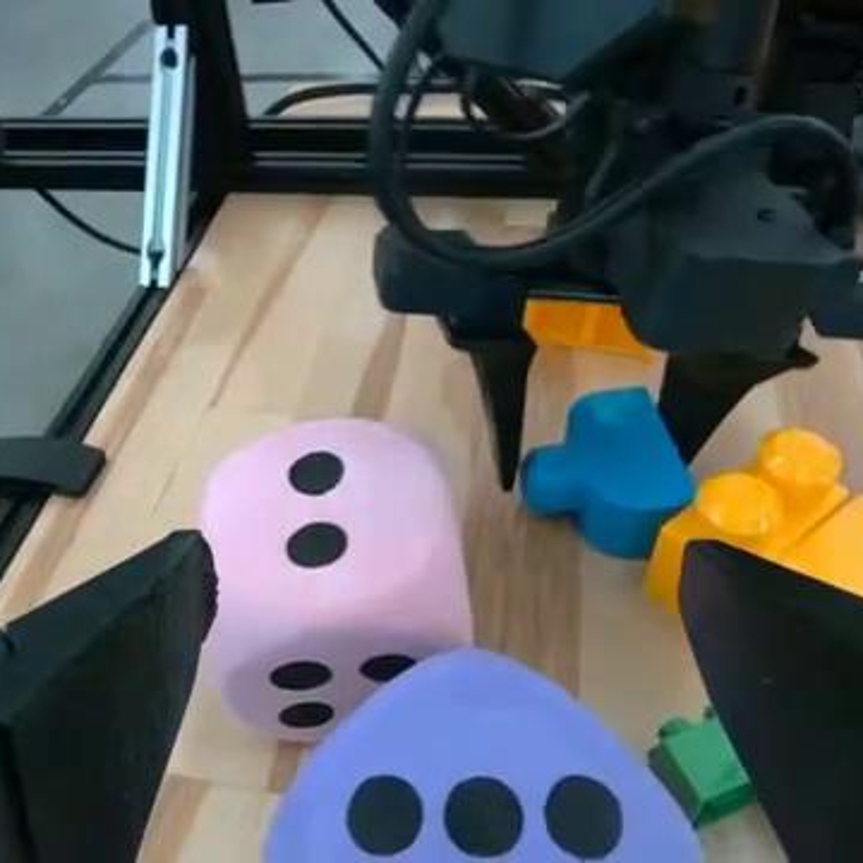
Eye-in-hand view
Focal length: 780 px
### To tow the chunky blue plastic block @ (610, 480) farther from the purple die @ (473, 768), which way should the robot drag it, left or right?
right

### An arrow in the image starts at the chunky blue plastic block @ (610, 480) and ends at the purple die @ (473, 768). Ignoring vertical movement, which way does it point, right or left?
left

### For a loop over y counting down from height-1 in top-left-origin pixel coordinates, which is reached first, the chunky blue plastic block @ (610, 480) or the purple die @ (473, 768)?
the purple die

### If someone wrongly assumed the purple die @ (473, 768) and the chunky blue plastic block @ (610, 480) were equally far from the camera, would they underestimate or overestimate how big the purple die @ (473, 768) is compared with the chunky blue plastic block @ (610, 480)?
overestimate

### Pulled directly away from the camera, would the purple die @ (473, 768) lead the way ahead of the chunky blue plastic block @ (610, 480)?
no

